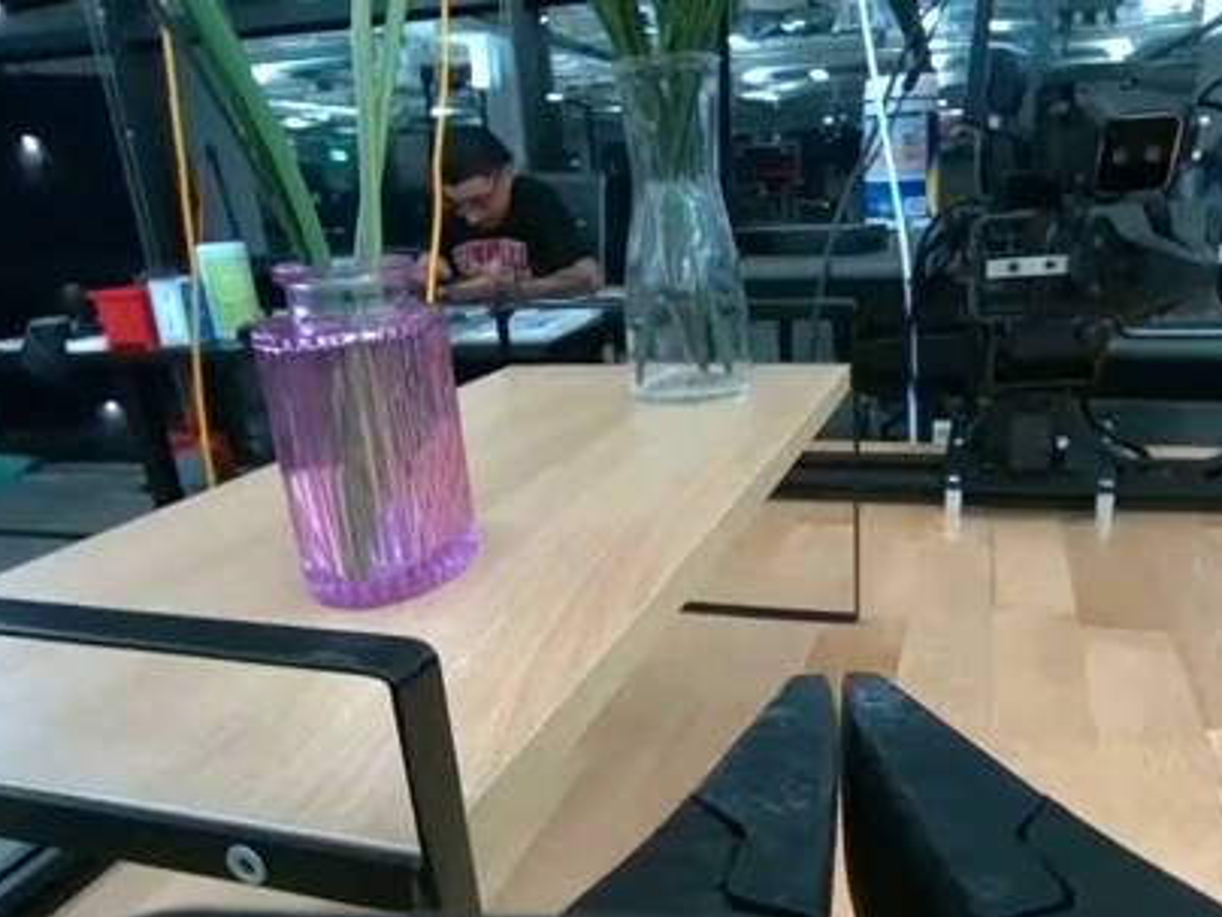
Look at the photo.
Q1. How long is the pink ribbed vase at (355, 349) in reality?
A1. 8.2 centimetres.

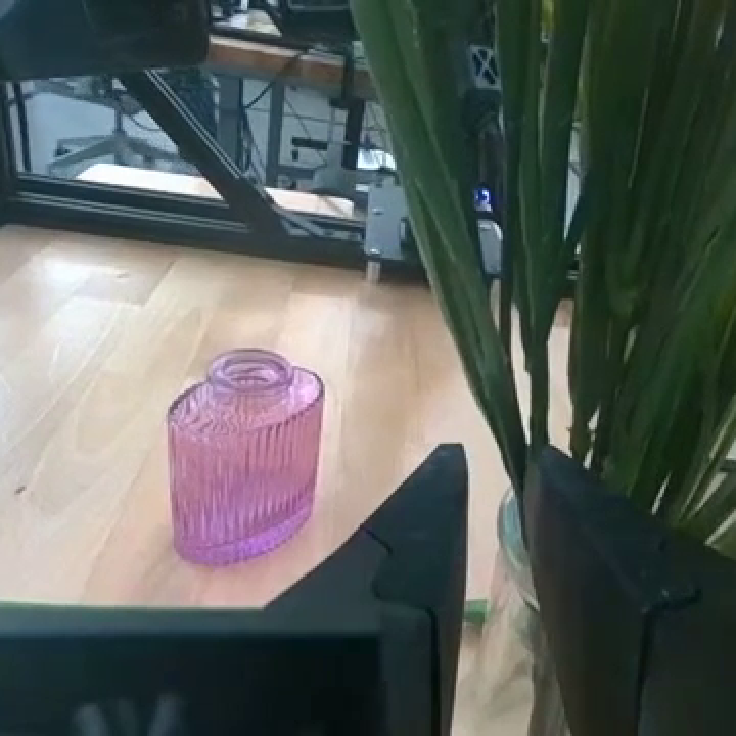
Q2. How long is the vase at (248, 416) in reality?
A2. 8.7 centimetres.

